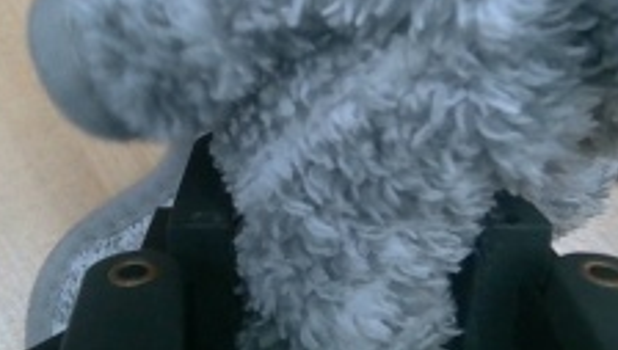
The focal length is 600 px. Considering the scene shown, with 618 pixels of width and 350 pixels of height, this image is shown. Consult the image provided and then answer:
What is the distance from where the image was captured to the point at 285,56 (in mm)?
72

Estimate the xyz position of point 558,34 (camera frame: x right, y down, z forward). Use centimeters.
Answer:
(2.6, -1.5, 6.4)

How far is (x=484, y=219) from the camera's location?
75mm

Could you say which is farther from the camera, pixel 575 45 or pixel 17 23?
pixel 17 23

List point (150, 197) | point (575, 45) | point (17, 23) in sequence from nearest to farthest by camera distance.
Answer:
point (575, 45)
point (150, 197)
point (17, 23)

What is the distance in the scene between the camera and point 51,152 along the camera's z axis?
150mm

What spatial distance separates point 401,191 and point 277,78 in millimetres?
20

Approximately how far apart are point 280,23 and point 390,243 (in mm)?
29

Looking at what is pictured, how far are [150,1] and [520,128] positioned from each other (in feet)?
0.148

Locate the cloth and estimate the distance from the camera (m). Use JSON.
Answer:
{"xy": [357, 86], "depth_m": 0.070}

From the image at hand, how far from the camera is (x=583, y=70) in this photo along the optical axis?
65 mm

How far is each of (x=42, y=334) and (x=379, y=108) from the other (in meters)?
0.097

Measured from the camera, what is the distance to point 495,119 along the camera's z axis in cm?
6.7

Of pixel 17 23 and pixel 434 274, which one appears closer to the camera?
pixel 434 274

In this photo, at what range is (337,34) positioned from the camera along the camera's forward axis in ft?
0.229

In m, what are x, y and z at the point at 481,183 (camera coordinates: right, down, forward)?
(0.020, 0.001, 0.072)

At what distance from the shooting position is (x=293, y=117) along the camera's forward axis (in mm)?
73

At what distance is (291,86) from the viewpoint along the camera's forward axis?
73 millimetres
